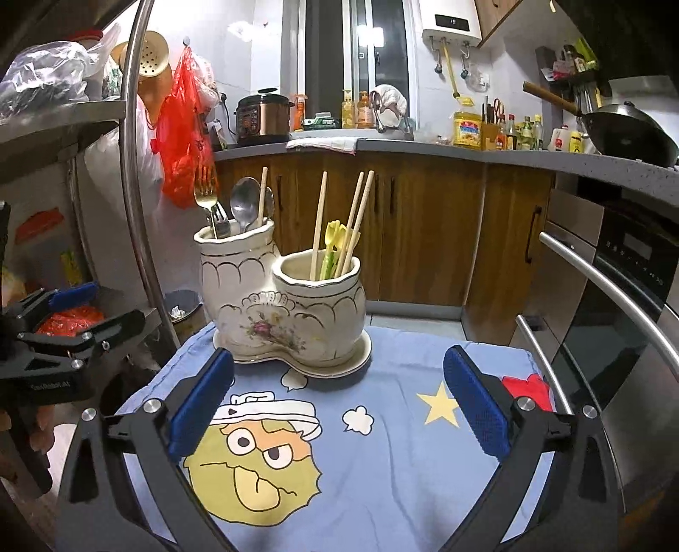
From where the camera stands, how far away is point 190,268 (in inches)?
40.61

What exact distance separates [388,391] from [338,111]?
1684 mm

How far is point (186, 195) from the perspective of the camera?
2.683 ft

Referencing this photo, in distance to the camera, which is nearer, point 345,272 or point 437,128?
point 345,272

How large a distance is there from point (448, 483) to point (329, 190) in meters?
1.017

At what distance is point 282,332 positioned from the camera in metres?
0.237

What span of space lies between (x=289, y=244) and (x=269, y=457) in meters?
1.031

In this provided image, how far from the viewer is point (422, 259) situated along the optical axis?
106.6 centimetres

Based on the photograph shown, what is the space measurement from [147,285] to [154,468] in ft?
1.754

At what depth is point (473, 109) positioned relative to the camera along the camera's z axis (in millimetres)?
1054

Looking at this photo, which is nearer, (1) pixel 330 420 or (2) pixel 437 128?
(1) pixel 330 420

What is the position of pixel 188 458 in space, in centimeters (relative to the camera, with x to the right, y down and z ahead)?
(-13.1, 15.9, 16.2)

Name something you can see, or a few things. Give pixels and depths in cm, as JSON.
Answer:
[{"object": "blue cartoon cloth", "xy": [382, 467], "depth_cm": 17.0}]

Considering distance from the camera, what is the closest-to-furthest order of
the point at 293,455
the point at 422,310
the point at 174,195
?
1. the point at 293,455
2. the point at 174,195
3. the point at 422,310

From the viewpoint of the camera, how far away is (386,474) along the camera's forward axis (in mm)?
164

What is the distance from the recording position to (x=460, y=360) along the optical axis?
0.313 feet

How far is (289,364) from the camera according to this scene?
0.259m

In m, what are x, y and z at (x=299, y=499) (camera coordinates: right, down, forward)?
(-0.028, 0.168, 0.144)
